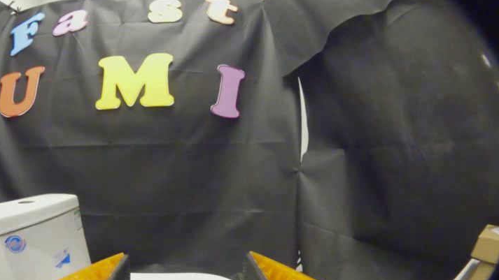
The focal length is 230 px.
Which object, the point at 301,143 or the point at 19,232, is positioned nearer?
the point at 19,232

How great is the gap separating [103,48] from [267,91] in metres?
0.879

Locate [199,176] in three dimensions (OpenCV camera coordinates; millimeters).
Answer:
(-244, 206, 1088)

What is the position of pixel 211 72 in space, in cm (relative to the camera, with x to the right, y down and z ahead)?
(-17.2, -39.4, 108.8)

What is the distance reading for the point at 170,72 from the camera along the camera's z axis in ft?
3.317

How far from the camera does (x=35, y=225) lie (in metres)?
0.283

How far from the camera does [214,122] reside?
110.3 cm

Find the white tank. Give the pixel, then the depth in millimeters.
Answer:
(29,240), 244 millimeters

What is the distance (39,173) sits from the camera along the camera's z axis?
2.476 feet

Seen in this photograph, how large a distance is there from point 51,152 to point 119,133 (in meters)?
0.392

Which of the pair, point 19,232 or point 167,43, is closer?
point 19,232

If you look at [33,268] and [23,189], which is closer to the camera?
[33,268]

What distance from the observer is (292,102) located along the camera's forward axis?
1095 mm

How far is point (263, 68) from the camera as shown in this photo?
1168mm

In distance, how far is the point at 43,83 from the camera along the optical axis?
0.773m

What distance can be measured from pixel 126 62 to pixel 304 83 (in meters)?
0.862

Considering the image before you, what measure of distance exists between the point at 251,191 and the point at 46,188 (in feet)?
3.553

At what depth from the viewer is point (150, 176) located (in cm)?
99.9
